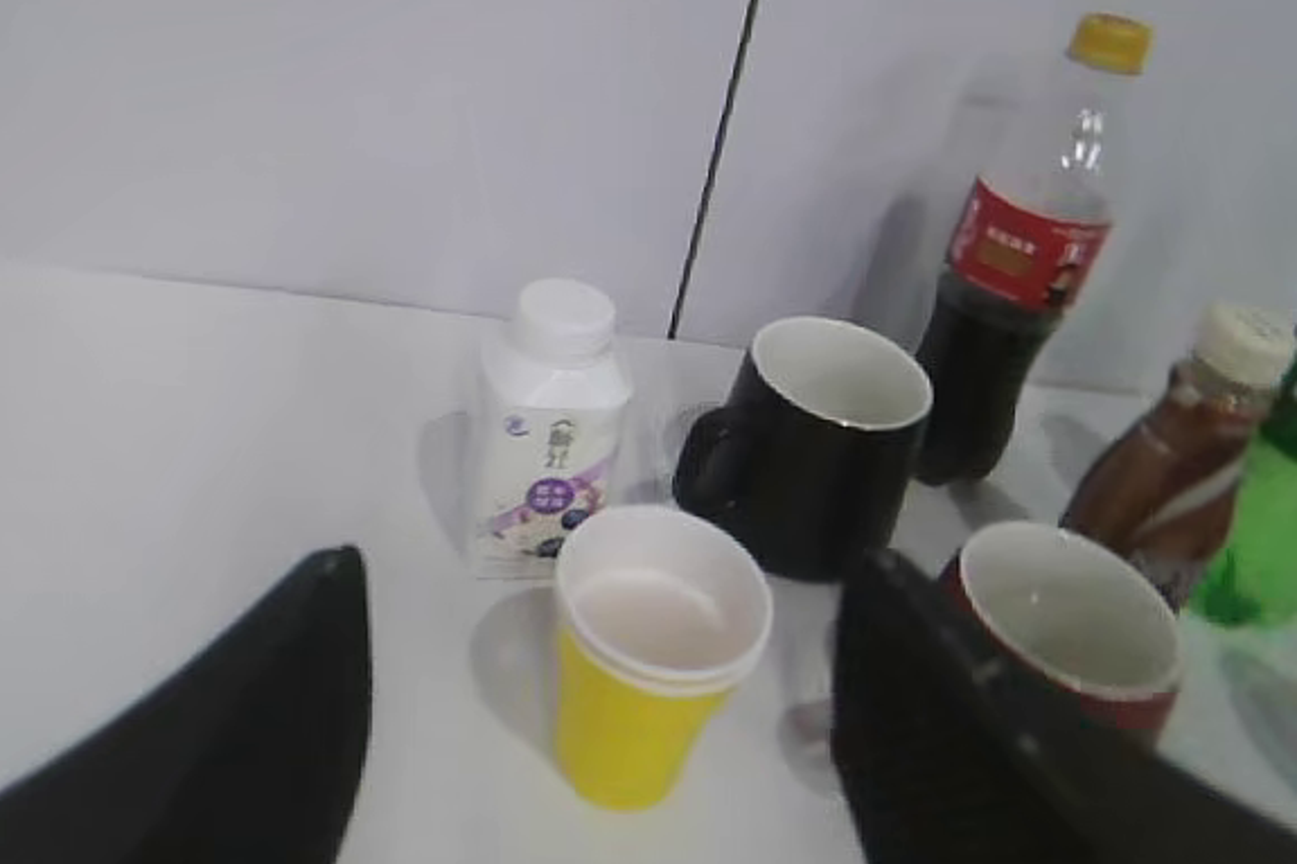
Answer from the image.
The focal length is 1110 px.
To pick up the yellow cup, how wide is it across? In centimeters, please. No need to be exact. Digits only.
6
What's the real length of the yellow cup, longest dimension? In centimeters, please. No need to be exact. Digits only.
10
how far away is the yellow cup from the camera in this shot
In centimeters, please. No need to be exact. Digits only.
34
